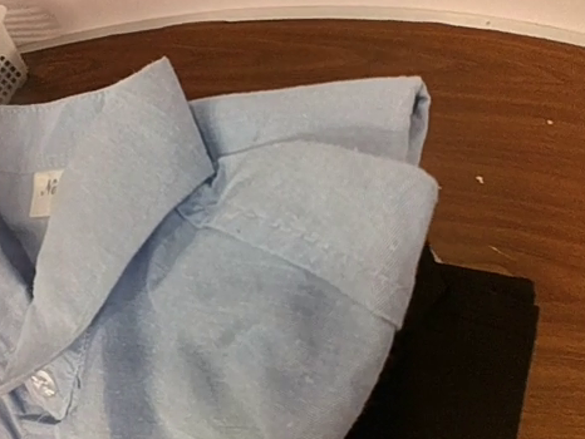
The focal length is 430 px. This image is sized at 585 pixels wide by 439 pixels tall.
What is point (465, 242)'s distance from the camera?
0.28 metres

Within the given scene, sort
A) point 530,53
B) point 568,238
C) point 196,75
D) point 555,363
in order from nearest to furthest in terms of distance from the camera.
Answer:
point 555,363 → point 568,238 → point 530,53 → point 196,75

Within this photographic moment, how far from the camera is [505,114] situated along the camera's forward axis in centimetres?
31.1

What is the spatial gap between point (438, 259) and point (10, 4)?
0.63 m

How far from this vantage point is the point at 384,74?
1.146ft

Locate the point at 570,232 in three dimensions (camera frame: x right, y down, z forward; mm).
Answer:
(204, 7, 267)

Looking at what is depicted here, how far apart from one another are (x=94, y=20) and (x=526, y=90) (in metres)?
0.51

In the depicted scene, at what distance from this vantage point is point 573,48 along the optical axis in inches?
12.55

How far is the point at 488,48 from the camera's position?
1.107ft

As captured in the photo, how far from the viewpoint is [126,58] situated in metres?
0.44

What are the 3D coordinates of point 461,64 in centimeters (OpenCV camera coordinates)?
(14.7, -13.7, 33.7)

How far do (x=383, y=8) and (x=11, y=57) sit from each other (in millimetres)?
452

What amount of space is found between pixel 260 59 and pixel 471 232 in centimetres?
24.7

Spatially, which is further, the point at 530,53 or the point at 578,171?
the point at 530,53

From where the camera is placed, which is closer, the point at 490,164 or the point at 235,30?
the point at 490,164

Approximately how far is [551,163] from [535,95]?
0.07 m

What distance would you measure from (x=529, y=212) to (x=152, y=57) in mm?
397

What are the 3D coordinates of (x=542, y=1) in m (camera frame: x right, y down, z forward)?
(0.237, -0.211, 0.322)

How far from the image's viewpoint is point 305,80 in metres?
0.36

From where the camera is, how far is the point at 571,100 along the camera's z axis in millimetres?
301

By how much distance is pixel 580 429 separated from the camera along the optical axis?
0.713 feet

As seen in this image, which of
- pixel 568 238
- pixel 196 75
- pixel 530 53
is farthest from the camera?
pixel 196 75

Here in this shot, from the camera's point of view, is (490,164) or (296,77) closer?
(490,164)
